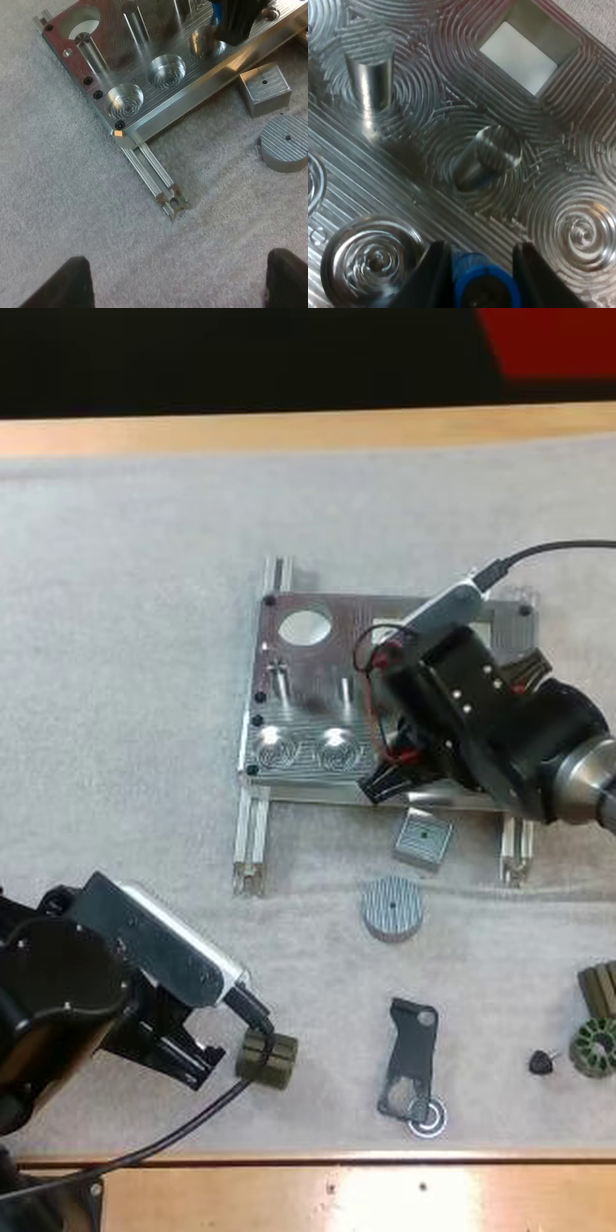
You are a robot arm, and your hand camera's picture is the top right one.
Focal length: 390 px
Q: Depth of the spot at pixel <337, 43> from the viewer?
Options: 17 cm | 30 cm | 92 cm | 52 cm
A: 17 cm
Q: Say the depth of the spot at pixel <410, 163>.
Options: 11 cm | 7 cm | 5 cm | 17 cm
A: 17 cm
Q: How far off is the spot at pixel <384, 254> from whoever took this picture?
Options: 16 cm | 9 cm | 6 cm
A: 16 cm
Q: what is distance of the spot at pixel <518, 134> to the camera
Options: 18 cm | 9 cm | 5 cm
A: 18 cm
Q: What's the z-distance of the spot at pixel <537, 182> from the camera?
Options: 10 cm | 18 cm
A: 18 cm
